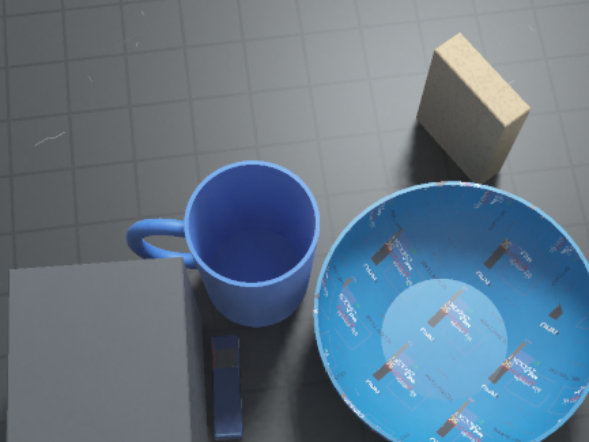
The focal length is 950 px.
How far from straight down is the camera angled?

About 22°

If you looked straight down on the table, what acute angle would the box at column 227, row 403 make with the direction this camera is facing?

About 5°

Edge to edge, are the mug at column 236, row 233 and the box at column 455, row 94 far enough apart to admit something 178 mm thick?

Nope

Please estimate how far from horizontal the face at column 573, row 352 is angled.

About 56°

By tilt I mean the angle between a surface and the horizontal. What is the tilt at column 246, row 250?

About 0°

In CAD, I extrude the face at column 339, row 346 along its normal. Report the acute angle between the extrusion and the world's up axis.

About 48°

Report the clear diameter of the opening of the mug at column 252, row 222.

About 72 mm

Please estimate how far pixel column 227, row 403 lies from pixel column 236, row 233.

About 115 mm

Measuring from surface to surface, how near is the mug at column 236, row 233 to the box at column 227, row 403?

About 9 mm

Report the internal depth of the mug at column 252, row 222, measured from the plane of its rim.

About 93 mm

